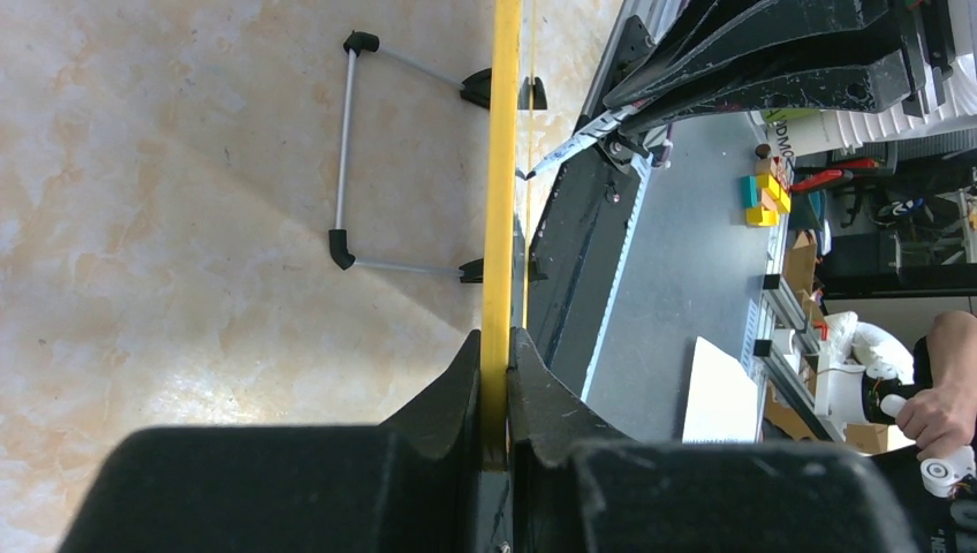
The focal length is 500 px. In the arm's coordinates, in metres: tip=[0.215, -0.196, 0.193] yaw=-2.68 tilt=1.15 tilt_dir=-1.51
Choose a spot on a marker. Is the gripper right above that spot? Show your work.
Marker: at (612, 118)
Spot straight below the gripper: (284, 341)
Offset right in the picture ≈ 0.114 m
Offset up in the picture ≈ 0.119 m
Picture right, in the arm's axes = (cos(yaw), sin(yaw)) = (cos(-2.68), sin(-2.68)) = (-0.895, -0.445)
Picture up, in the arm's axes = (-sin(yaw), cos(yaw)) = (0.445, -0.895)
Move = offset right * picture right + offset up * picture up = 0.114 * (-0.895, -0.445) + 0.119 * (0.445, -0.895) = (-0.049, -0.157) m
Goal = tip + move = (0.215, -0.196) + (-0.049, -0.157) = (0.166, -0.353) m
Length of the move = sqrt((-0.049)^2 + (-0.157)^2) = 0.164 m
Lined up (within 0.02 m)? 0.164 >= 0.02, so no
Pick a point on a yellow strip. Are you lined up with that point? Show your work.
Yellow strip: at (497, 288)
Spot straight below the gripper: (284, 341)
Offset right in the picture ≈ -0.026 m (measured parallel to the ground, though from here the point appears right of the landing spot)
Offset up in the picture ≈ 0.012 m
Picture right, in the arm's axes = (cos(yaw), sin(yaw)) = (cos(-2.68), sin(-2.68)) = (-0.895, -0.445)
Picture up, in the arm's axes = (-sin(yaw), cos(yaw)) = (0.445, -0.895)
Move = offset right * picture right + offset up * picture up = -0.026 * (-0.895, -0.445) + 0.012 * (0.445, -0.895) = (0.029, 0.001) m
Goal = tip + move = (0.215, -0.196) + (0.029, 0.001) = (0.244, -0.195) m
Length of the move = sqrt(0.029^2 + 0.001^2) = 0.029 m
Lined up (within 0.02 m)? 0.029 >= 0.02, so no
